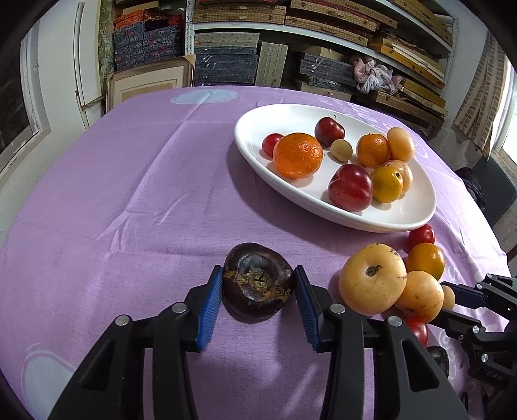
- From where this photo was taken, how far away is the table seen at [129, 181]? Tell me briefly.
- About 0.183 m from the camera.
- Edge to edge, how wide is the dark purple mangosteen? Tell me briefly.
- Just about 0.043 m.
- please estimate depth for the white oval plate
Tell me briefly.
- Approximately 0.172 m.
